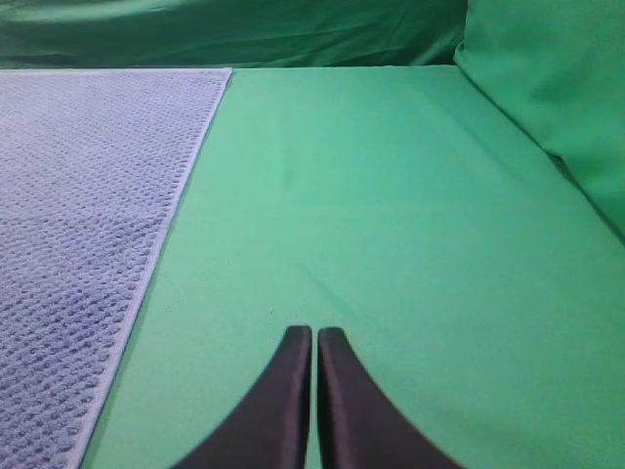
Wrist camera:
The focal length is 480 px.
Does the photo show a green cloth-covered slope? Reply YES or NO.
YES
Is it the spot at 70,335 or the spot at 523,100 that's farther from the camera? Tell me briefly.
The spot at 523,100, by depth.
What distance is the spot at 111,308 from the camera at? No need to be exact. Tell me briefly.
It's about 12 inches away.
